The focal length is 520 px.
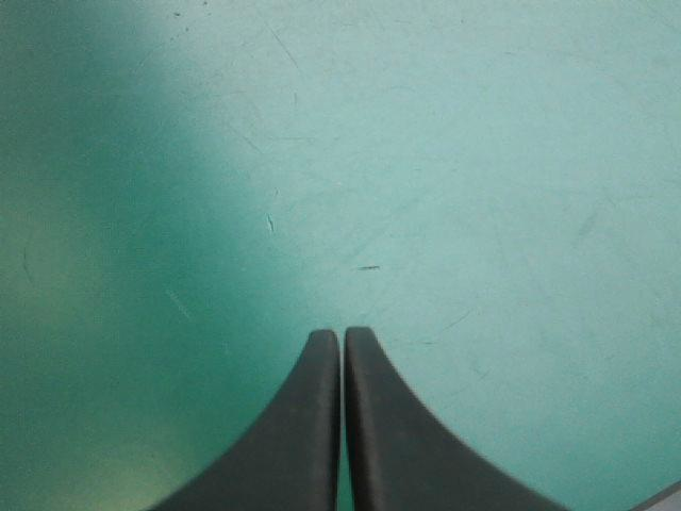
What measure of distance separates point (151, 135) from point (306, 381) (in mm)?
214

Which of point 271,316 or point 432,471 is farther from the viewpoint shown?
point 271,316

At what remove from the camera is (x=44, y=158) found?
0.884ft

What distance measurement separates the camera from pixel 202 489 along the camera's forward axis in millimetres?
63

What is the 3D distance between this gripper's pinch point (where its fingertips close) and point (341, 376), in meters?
0.018

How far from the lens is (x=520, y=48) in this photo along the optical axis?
27.5cm

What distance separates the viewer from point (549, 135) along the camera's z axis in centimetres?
25.8

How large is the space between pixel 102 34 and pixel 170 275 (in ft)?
0.482

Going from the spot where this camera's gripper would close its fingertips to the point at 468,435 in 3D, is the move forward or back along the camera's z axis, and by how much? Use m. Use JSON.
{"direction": "forward", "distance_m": 0.095}

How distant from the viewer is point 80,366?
9.17 inches

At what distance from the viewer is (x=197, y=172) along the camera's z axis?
26.3 centimetres

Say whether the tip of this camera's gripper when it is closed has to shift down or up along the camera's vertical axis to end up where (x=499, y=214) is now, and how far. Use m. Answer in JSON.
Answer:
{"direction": "up", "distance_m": 0.038}

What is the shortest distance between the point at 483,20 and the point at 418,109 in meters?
0.064

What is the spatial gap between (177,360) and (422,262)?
0.118 m

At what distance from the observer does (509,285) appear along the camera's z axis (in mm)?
235

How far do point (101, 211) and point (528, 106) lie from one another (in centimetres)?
21.6

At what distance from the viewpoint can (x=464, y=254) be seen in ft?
0.790

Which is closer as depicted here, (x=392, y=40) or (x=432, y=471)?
(x=432, y=471)

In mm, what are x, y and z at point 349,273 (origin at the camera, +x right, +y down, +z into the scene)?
(6, 20, 241)

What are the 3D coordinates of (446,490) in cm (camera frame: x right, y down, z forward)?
(1.3, 3.0, 6.1)

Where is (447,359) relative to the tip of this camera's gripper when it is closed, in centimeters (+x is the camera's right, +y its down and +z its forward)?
(4.6, 2.4, 10.6)

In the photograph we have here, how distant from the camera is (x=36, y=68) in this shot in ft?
0.943

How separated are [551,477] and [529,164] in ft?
0.448

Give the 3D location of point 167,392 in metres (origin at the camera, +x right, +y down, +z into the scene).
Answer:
(-0.072, 0.070, 0.227)
